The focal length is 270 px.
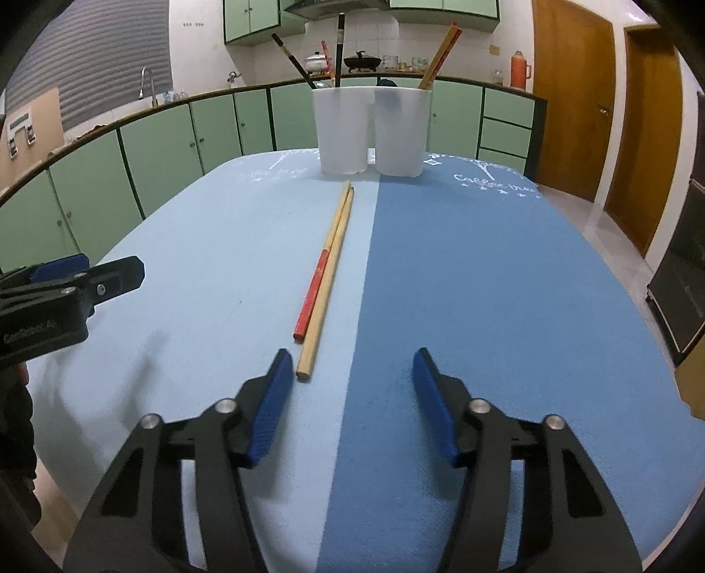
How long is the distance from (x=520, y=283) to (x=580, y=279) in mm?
75

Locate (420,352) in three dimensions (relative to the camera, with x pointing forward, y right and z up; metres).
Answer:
(0.115, 0.030, -0.028)

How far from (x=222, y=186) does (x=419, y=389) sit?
0.381m

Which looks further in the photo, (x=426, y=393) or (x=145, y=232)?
(x=145, y=232)

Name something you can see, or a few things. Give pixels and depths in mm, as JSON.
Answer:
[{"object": "chopsticks", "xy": [324, 282], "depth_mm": 167}, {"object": "holder", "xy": [343, 132], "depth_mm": 304}, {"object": "desk", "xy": [485, 287], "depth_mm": 167}]

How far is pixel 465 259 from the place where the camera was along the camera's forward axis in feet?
0.627

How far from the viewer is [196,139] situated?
126.2 centimetres

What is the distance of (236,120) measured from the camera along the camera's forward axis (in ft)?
5.093

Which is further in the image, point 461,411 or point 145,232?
point 145,232

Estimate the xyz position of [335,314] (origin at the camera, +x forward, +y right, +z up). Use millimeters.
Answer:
(153, -10, -15)

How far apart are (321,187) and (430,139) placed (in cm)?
176.0

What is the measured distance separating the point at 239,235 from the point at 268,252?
49mm

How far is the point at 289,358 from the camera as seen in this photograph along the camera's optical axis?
0.386 feet

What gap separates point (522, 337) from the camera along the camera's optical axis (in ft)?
0.439

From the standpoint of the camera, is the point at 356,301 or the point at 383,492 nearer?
the point at 383,492

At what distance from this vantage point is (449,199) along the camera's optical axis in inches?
10.85

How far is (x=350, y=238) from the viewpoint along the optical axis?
216mm

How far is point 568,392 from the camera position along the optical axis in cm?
10.2
